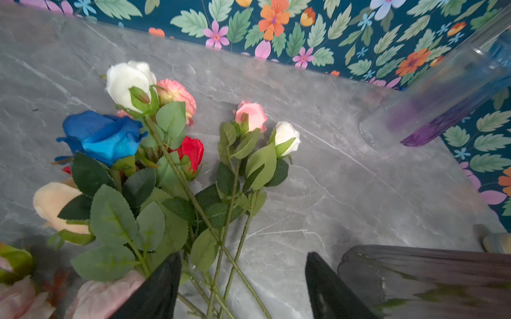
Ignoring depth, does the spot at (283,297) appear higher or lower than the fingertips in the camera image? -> Lower
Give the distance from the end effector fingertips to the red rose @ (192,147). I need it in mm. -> 163 millimetres
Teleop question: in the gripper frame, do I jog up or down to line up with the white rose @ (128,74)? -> Up
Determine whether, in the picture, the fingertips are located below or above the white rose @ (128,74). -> Below
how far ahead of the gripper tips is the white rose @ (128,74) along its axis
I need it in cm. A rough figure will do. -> 15 centimetres
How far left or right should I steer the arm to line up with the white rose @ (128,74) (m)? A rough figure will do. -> 0.12 metres to the left
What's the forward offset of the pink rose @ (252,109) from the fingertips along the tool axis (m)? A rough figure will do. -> 0.24 metres
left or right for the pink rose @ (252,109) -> Right
